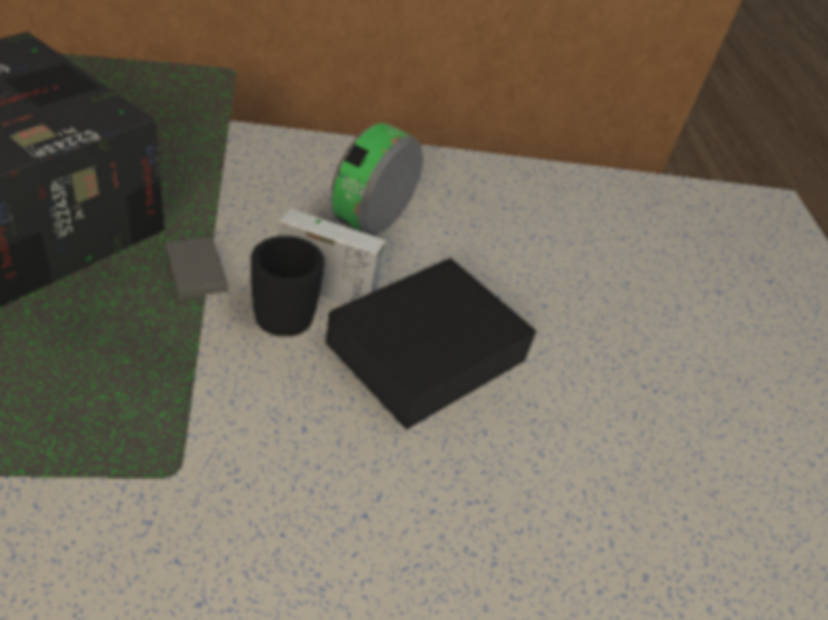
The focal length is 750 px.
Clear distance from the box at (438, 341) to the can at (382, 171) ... 7 cm
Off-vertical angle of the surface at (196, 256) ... 90 deg
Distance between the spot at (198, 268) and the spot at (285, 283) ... 10 cm
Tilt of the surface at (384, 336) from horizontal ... 0 deg
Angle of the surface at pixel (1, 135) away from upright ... 90 deg
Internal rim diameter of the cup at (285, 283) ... 4 cm
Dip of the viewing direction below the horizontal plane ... 43 deg
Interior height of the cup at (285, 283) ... 5 cm
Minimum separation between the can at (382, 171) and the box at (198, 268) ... 9 cm
